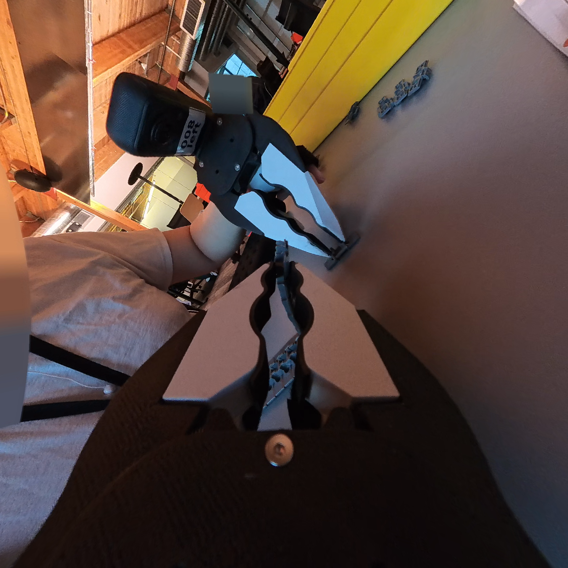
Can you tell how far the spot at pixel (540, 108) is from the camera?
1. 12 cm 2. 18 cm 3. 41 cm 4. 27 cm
1

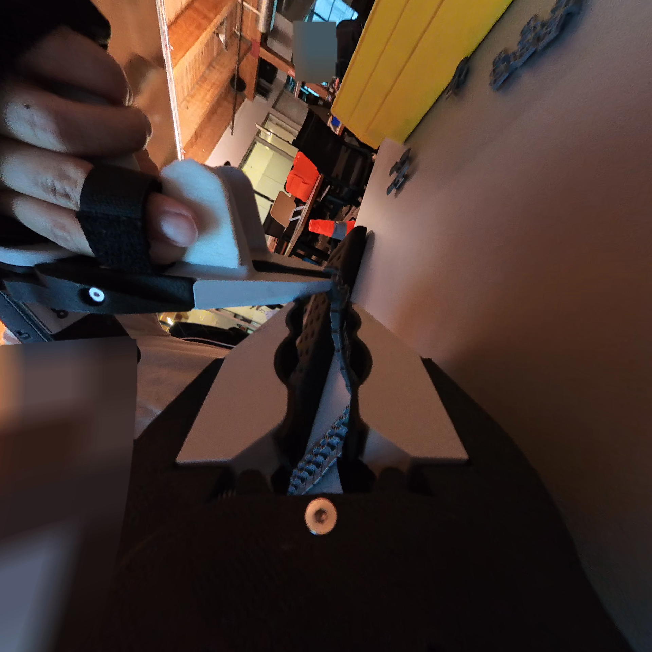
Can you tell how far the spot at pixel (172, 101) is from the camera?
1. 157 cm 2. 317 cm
2

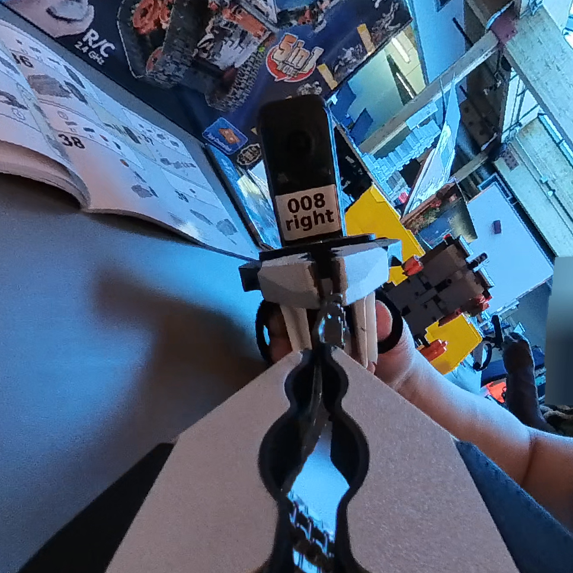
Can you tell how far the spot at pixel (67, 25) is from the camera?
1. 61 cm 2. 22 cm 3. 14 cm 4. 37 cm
4

